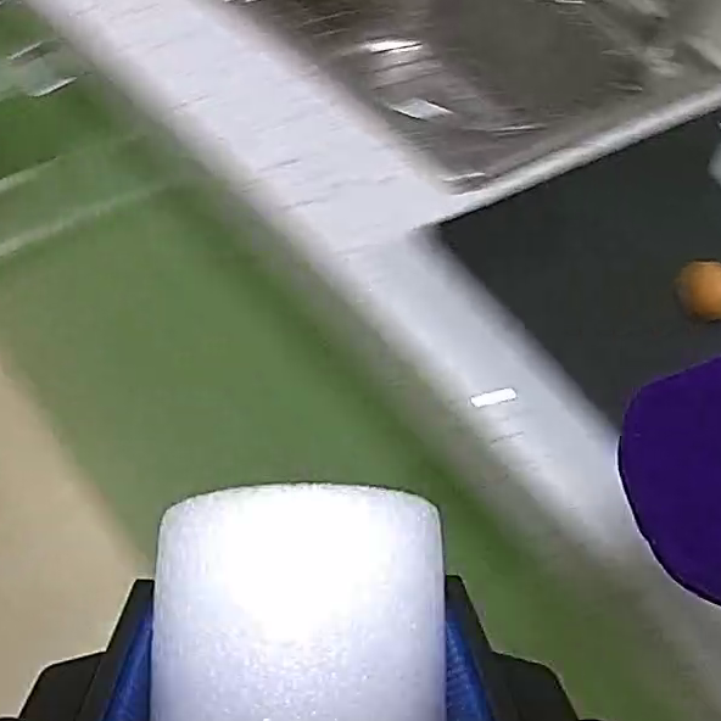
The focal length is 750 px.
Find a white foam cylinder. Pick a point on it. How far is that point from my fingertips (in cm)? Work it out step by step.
Where the fingertips would meet: at (287, 610), depth ≈ 13.1 cm
White foam cylinder: at (301, 603), depth ≈ 9.4 cm
Forward = object depth - fingertip depth = 9.4 - 13.1 = -3.7 cm
Right of the fingertips ≈ 0.2 cm
Down from the fingertips ≈ -1.1 cm
Straight-line distance = sqrt(forward^2 + right^2 + down^2) = sqrt((-3.7)^2 + 0.2^2 + (-1.1)^2) = 3.9 cm
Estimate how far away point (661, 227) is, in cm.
38.7
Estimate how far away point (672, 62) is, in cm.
53.1
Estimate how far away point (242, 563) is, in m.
0.096
